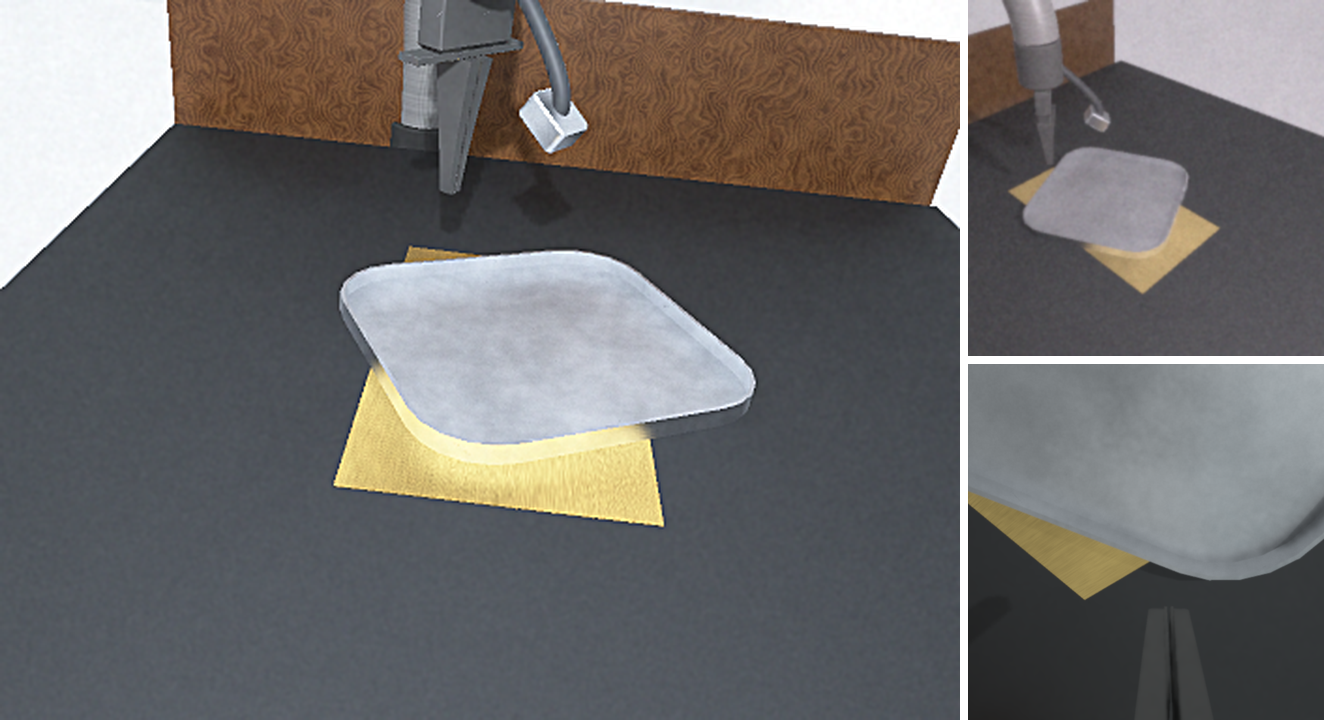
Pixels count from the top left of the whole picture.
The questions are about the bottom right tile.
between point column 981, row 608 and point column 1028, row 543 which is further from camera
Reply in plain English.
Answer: Point column 981, row 608, I'd say.
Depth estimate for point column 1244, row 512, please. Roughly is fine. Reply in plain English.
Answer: About 0.20 metres.
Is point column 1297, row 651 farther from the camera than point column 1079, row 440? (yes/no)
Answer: yes
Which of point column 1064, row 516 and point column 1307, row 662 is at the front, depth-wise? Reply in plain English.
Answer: I'd say point column 1064, row 516.
